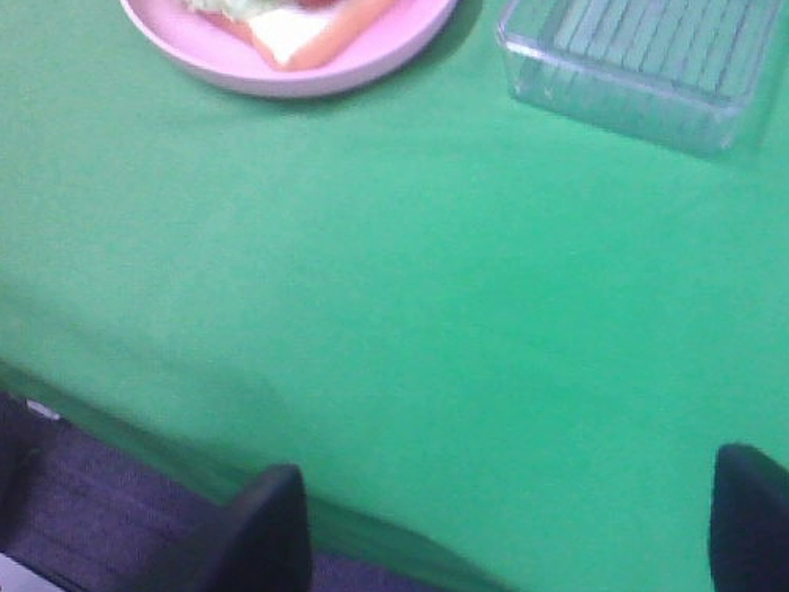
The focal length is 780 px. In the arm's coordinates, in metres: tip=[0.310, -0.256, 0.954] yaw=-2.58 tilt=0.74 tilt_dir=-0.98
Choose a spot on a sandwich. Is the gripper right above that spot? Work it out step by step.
Sandwich: pixel (298, 10)
Spot straight below the gripper: (493, 578)
Gap right in the picture ≈ -0.107 m
Gap up in the picture ≈ 0.295 m
Picture right, in the arm's axes = (cos(yaw), sin(yaw)) = (cos(-2.58), sin(-2.58)) = (-0.846, -0.533)
Picture up, in the arm's axes = (-sin(yaw), cos(yaw)) = (0.533, -0.846)
Move = gap right × picture right + gap up × picture up = -0.107 × (-0.846, -0.533) + 0.295 × (0.533, -0.846) = (0.248, -0.193) m
Target = tip + move = (0.310, -0.256) + (0.248, -0.193) = (0.558, -0.449) m
Length of the move = √(0.248² + (-0.193)²) = 0.314 m
Lined up (within 0.02 m)? 0.314 ≥ 0.02, so no
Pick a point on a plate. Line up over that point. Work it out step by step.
Plate: pixel (210, 54)
Spot straight below the gripper: (493, 578)
Gap right in the picture ≈ -0.157 m
Gap up in the picture ≈ 0.277 m
Picture right, in the arm's axes = (cos(yaw), sin(yaw)) = (cos(-2.58), sin(-2.58)) = (-0.846, -0.533)
Picture up, in the arm's axes = (-sin(yaw), cos(yaw)) = (0.533, -0.846)
Move = gap right × picture right + gap up × picture up = -0.157 × (-0.846, -0.533) + 0.277 × (0.533, -0.846) = (0.280, -0.151) m
Target = tip + move = (0.310, -0.256) + (0.280, -0.151) = (0.590, -0.407) m
Length of the move = √(0.280² + (-0.151)²) = 0.318 m
Lined up to begin with (within 0.02 m)? 0.318 ≥ 0.02, so no
